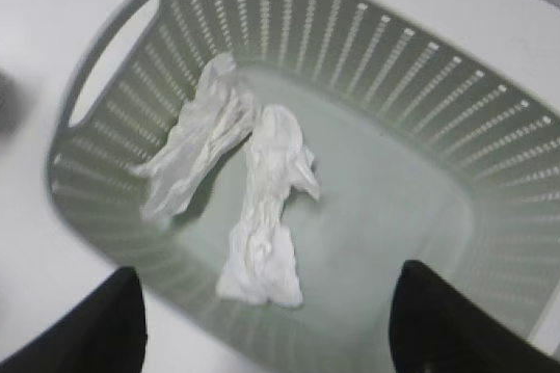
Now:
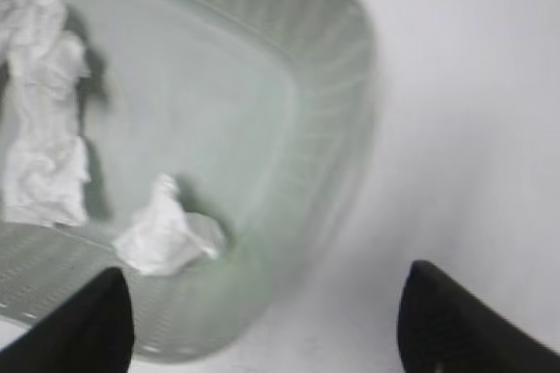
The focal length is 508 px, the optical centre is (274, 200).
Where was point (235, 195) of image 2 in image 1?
hidden
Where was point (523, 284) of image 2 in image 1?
out of view
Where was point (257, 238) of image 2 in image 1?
hidden
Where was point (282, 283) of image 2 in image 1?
out of view
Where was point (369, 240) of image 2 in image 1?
hidden
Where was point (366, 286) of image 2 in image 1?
out of view
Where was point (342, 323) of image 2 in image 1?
out of view
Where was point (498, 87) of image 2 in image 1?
out of view
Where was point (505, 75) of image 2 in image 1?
out of view
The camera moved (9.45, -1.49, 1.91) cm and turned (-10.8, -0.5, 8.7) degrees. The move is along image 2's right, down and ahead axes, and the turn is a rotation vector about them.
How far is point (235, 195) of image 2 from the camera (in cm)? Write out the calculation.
Match in image 1: hidden, so can't triangulate
Depth by eye ≈ 25.3 cm
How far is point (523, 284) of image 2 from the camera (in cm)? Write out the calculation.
Match in image 1: out of view, so can't triangulate
Depth by eye ≈ 25.2 cm
